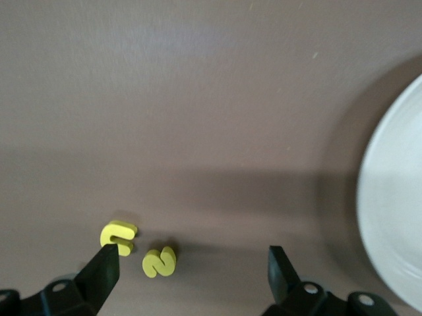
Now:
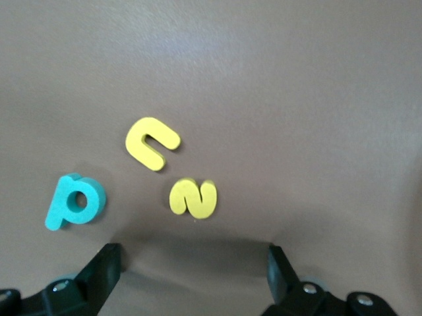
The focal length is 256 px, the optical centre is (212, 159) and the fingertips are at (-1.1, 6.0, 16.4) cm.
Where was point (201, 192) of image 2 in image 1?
[162, 259]
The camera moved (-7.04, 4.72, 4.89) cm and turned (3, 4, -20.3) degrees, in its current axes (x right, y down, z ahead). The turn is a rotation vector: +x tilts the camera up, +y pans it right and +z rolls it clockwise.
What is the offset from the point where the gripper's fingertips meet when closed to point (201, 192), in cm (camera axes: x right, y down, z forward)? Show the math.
Same point in image 1: (162, 259)
Lens distortion: small
Without the rotation = (162, 259) rotated by (-3, -4, 20.3) degrees = (107, 249)
Shift in x = 107 - 201 = -94 px
Pixels from centre = 107 - 212 = -105 px
Depth = (focal length × move right - pixels from centre × move ahead) / shift = (256 × (-7.04) - (-105) × 4.89) / (-94) = (-1802.24 - (-513.45)) / (-94) = -1288.79 / (-94) = 13.7 cm
Right of the camera = (x - centre x) × depth / focal length = (201 - 212) × 13.7 / 256 = -0.6 cm
Down from the camera = (y - centre y) × depth / focal length = (192 - 159) × 13.7 / 256 = 1.8 cm
From the fingertips = (right, down, depth) - fingertips = (-0.6, 1.8, 13.7) - (-1.1, 6.0, 16.4) = (0.5, -4.2, -2.7) cm
Between the fingers? no
